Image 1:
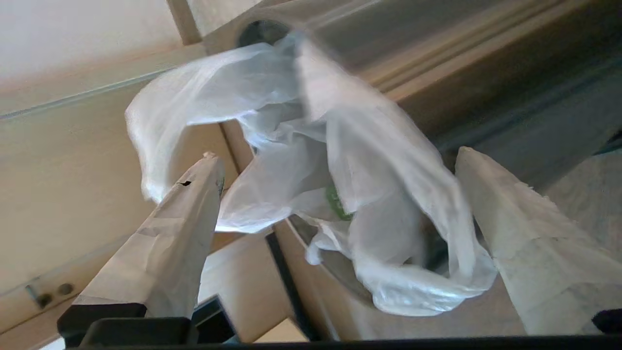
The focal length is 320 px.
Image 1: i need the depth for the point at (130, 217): about 1.42 meters
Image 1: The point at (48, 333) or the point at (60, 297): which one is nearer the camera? the point at (48, 333)
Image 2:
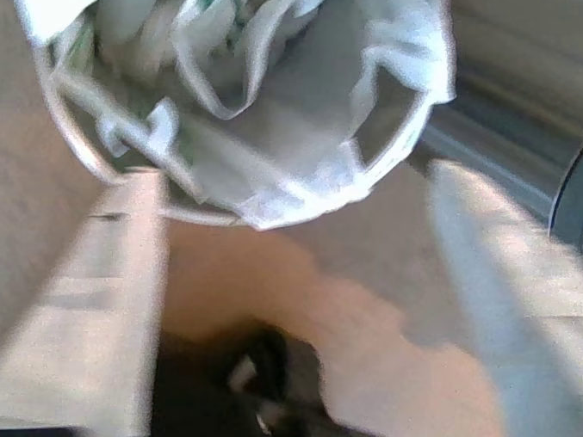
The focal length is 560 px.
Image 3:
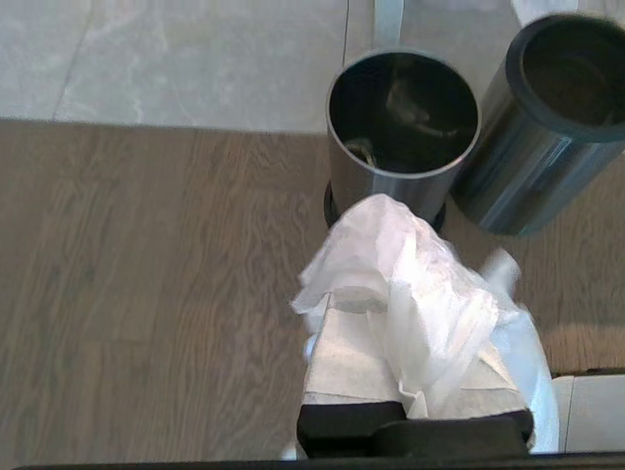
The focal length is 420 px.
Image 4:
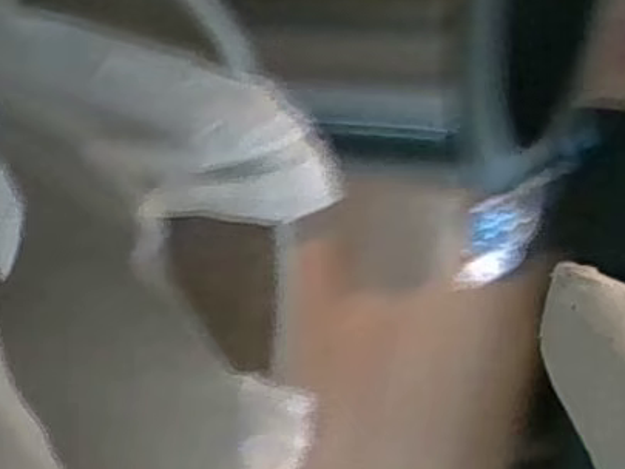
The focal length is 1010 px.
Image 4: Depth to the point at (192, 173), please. about 0.25 meters
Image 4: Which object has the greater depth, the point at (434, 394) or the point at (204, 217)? the point at (434, 394)
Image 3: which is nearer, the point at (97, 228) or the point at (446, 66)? the point at (446, 66)
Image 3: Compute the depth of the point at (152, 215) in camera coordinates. about 0.85 meters
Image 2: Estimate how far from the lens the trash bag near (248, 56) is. about 0.31 meters
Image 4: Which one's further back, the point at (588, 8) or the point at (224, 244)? the point at (588, 8)
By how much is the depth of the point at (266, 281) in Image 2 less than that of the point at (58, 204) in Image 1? 0.53 meters
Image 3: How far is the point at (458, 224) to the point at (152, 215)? about 0.60 meters
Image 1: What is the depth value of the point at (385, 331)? about 1.02 meters
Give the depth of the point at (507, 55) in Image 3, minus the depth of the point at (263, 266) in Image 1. -1.12 meters
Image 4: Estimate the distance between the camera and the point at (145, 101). about 0.24 meters
